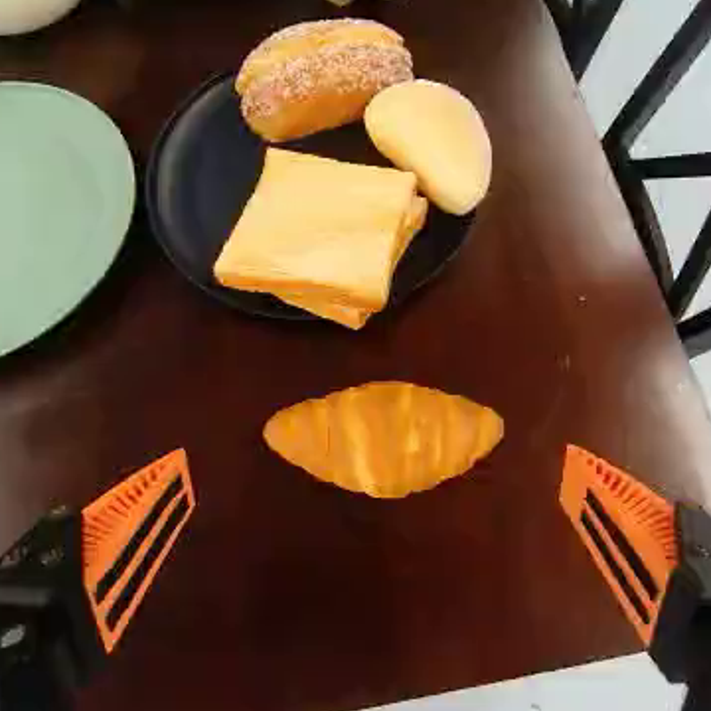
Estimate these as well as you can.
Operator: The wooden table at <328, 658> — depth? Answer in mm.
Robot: The wooden table at <328, 658> appears at a camera distance of 264 mm.
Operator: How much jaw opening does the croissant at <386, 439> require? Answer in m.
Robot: The real-world width of the croissant at <386, 439> is close to 0.07 m.
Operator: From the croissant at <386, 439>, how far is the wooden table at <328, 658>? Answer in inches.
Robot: Measured point to point, the croissant at <386, 439> and the wooden table at <328, 658> are 5 in apart.
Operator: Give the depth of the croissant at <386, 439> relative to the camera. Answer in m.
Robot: The croissant at <386, 439> appears at a camera distance of 0.26 m.
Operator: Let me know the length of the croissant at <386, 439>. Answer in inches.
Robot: The longest visible dimension of the croissant at <386, 439> is 6 in.
